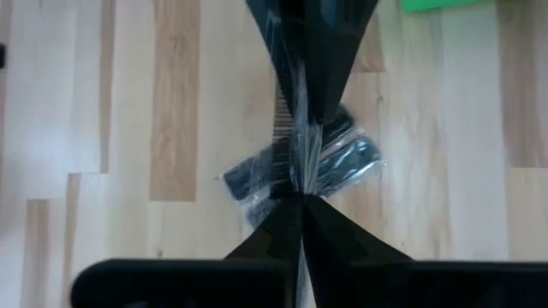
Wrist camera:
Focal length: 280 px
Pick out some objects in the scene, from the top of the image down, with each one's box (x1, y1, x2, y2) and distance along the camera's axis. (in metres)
black plastic part: [223, 107, 355, 201], 0.251 m
black plastic part: [316, 136, 380, 198], 0.241 m

